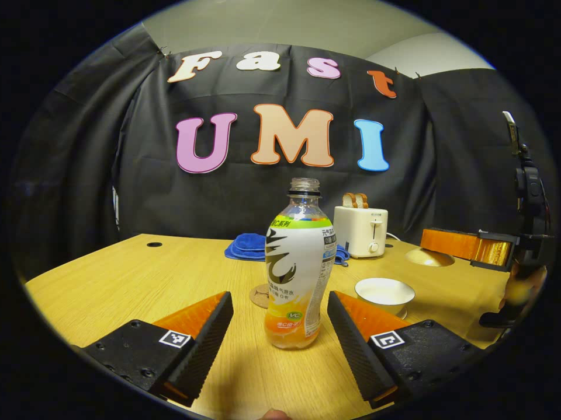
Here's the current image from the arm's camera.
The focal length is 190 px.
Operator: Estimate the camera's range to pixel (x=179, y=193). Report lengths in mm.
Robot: roughly 694mm
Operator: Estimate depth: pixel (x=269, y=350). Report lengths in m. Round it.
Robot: roughly 0.15m
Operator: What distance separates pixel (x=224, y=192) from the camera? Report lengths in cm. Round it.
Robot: roughly 71cm
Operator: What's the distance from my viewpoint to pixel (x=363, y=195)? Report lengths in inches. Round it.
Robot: roughly 22in
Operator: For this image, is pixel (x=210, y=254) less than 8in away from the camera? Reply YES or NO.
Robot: NO
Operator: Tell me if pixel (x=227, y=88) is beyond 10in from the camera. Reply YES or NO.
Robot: YES
